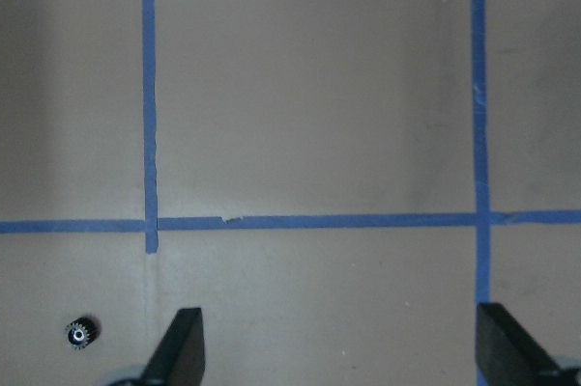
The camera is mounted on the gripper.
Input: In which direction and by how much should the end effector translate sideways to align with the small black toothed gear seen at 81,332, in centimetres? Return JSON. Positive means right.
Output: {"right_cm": -18.3}
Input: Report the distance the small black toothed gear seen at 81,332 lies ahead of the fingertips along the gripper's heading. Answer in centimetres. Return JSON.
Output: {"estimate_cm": 17.5}
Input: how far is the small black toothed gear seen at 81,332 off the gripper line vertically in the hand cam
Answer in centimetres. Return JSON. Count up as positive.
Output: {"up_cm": -10.0}
